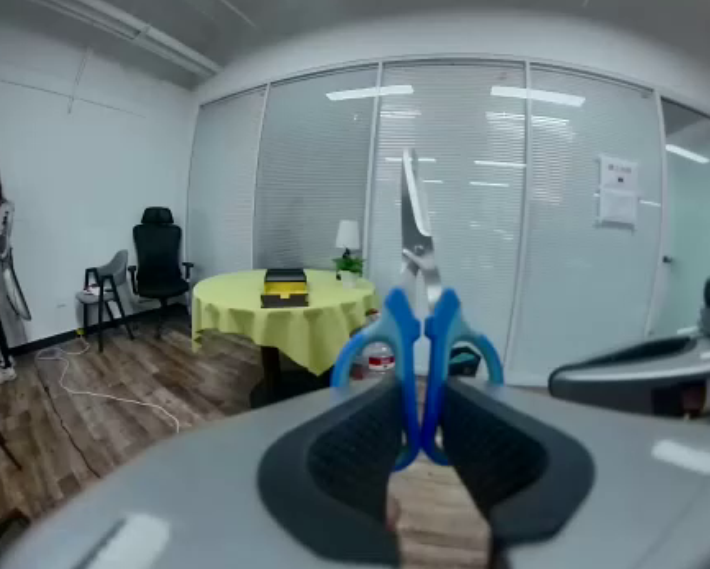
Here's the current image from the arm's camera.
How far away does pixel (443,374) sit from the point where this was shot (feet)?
0.3
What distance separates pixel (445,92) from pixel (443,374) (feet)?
6.4
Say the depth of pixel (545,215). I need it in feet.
4.1
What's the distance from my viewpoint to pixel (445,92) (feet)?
4.4
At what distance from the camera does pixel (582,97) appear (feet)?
3.1
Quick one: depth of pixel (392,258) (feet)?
5.7
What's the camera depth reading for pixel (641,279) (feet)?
3.4
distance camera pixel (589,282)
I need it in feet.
4.0
